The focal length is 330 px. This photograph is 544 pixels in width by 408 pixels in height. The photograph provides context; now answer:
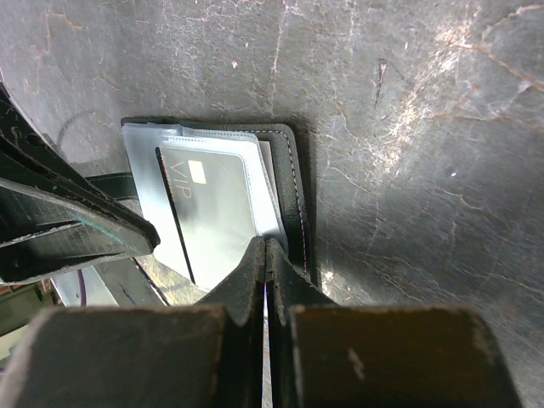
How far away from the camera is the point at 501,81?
0.077 metres

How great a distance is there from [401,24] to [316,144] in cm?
4.6

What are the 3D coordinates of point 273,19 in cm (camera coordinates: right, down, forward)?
(0.1, -6.5, 11.7)

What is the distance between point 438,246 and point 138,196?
189 millimetres

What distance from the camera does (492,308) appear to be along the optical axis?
94 mm

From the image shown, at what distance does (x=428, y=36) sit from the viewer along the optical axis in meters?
0.084

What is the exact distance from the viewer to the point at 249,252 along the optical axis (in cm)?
12.2

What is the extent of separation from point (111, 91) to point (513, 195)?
9.50 inches

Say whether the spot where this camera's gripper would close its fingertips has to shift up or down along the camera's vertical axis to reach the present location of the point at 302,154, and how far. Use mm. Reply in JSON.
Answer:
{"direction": "up", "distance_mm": 37}

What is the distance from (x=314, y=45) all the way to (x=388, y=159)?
44mm

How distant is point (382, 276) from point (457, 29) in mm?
78

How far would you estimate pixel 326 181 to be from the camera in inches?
4.81

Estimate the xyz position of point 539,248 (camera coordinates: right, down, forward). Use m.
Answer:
(0.067, 0.011, 0.082)

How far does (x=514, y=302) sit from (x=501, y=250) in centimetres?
1.5

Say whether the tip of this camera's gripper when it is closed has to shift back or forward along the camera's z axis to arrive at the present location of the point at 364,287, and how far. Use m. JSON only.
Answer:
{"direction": "back", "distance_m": 0.024}

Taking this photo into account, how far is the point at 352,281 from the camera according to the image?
12.9 centimetres

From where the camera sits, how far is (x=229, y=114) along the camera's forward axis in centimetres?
15.0

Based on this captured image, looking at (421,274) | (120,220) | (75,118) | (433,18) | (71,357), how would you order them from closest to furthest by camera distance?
(71,357), (433,18), (421,274), (120,220), (75,118)

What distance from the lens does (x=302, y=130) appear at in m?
0.123

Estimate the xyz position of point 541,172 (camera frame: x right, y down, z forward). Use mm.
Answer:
(63, -8, 77)

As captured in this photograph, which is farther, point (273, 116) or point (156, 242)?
point (156, 242)

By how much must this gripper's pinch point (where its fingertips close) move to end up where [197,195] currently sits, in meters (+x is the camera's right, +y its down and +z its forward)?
(-0.035, -0.022, 0.021)

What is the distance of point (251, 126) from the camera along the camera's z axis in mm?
130

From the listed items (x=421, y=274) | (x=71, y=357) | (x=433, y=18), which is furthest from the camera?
(x=421, y=274)

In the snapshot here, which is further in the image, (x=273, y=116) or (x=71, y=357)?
(x=273, y=116)

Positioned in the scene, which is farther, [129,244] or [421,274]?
[129,244]

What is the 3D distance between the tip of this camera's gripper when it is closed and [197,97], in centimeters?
7.9
